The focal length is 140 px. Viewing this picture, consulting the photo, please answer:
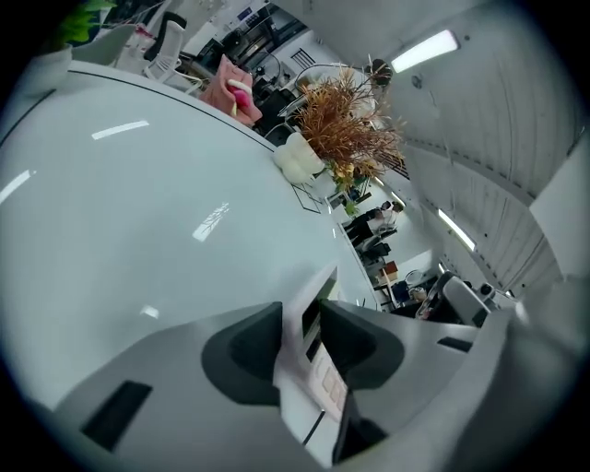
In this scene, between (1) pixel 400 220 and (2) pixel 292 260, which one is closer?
(2) pixel 292 260

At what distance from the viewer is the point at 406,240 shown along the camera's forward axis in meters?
3.86

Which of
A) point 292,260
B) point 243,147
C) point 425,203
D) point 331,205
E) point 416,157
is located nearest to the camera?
point 292,260

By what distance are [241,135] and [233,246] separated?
0.23m

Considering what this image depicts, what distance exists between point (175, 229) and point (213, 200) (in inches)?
1.89

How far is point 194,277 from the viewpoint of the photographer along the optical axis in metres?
0.08

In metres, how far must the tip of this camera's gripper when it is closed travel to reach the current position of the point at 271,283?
0.04

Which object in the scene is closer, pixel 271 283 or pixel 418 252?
pixel 271 283

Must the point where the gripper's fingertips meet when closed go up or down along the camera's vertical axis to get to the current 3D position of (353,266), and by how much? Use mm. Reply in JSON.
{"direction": "down", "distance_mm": 39}

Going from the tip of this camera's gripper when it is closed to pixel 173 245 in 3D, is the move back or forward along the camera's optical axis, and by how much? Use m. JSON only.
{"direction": "back", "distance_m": 0.036}

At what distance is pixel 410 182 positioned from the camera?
312.8cm

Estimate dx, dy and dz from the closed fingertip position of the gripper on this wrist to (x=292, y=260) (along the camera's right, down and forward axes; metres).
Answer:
(-0.014, -0.021, 0.060)

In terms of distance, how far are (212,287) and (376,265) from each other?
448.1 cm

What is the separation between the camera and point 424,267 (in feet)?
10.68

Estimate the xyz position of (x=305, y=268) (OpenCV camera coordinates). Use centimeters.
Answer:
(1.1, 4.6, 18.4)

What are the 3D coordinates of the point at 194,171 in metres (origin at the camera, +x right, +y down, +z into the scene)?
(-0.101, -0.061, 0.111)

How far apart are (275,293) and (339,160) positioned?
0.28 metres

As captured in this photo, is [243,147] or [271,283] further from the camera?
[243,147]

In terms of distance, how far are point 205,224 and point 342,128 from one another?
0.27 m

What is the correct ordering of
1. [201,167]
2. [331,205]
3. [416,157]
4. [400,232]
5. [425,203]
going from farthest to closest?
[400,232], [425,203], [416,157], [331,205], [201,167]

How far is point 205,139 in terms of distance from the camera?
140 millimetres

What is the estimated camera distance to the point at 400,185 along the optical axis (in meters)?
4.63

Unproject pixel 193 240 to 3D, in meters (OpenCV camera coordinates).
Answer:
(-0.075, 0.004, 0.087)

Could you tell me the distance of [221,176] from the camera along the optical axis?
139mm

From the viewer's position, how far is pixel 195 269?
0.08 meters

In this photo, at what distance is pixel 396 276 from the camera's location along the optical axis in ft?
11.42

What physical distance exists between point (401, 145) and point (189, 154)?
414.2 cm
